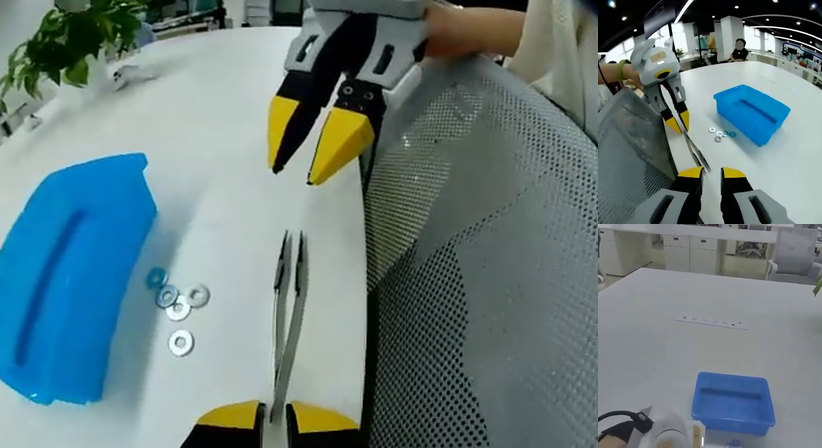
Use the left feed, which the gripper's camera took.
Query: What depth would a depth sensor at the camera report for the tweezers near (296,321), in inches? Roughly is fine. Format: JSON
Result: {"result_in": 6}
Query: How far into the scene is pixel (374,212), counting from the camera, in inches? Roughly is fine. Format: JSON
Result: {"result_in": 10}
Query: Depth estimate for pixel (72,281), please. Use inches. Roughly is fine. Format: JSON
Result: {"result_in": 6}
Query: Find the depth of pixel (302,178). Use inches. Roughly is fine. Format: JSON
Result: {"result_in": 9}
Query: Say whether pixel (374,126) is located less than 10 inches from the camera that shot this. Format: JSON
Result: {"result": true}
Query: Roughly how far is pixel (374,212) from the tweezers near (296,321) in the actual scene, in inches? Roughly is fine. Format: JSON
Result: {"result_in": 6}
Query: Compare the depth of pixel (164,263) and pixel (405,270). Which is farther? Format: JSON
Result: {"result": "pixel (405,270)"}
